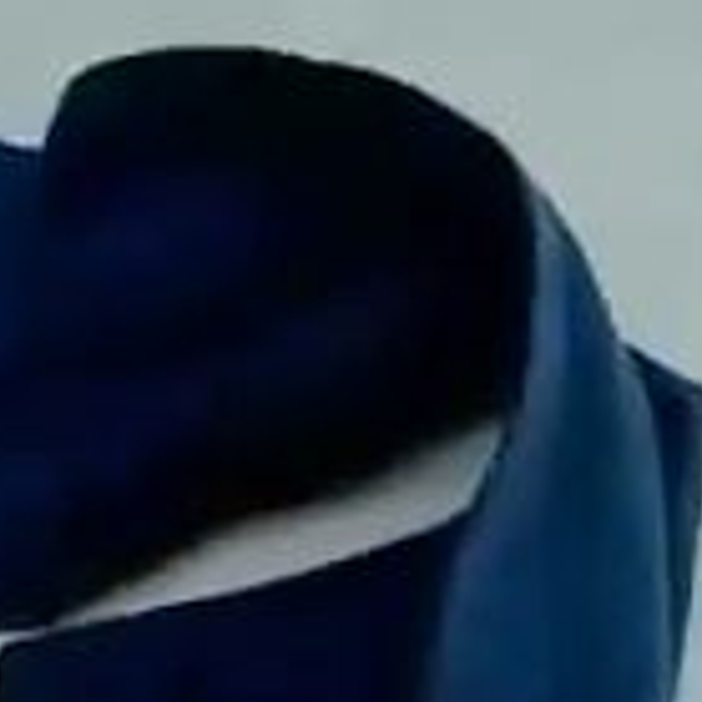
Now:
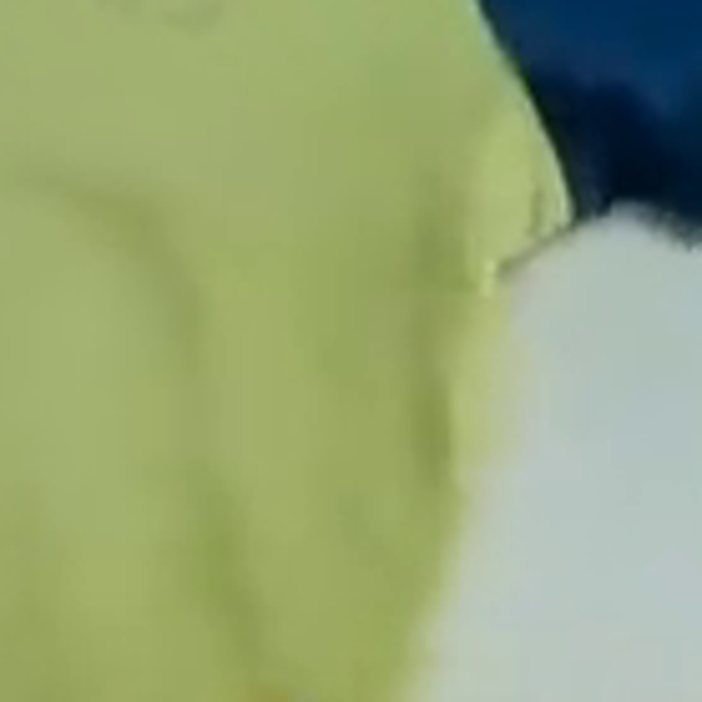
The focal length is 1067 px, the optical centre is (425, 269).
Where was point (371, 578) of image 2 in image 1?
out of view
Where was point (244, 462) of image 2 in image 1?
out of view
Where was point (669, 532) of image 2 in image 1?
out of view
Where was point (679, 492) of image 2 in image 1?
out of view
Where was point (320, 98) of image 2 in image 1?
out of view
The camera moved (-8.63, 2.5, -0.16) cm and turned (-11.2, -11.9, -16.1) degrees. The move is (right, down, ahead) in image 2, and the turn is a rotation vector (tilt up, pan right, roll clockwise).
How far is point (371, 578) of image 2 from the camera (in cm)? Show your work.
Match in image 1: out of view, so can't triangulate
Depth by eye: about 14.4 cm
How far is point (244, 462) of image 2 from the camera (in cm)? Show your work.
Match in image 1: out of view, so can't triangulate
Depth by eye: about 15.6 cm
